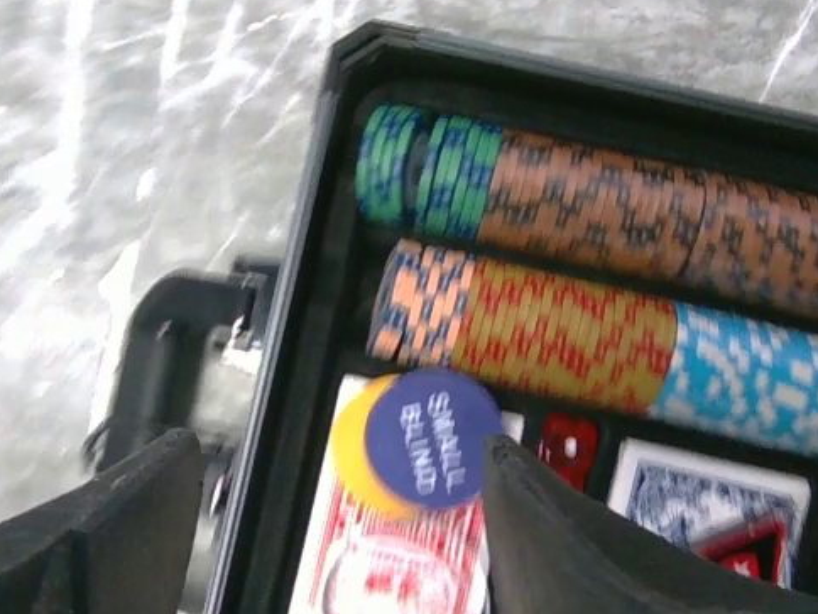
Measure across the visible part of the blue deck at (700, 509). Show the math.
Real size: about 6.4 cm
Opposite edges: (611, 487), (800, 534)
Apparent size = sqrt((800 - 611)^2 + (534 - 487)^2) = 195 px
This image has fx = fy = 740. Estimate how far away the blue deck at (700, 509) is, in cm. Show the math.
Distance = focal length * real size / apparent size = 740 * 6.4 / 195 = 24.3 cm
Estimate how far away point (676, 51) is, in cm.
27.8
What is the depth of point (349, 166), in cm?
24.3
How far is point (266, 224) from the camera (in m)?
0.286
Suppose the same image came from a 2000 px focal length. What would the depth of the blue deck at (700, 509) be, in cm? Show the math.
Distance = focal length * real size / apparent size = 2000 * 6.4 / 195 = 65.6 cm
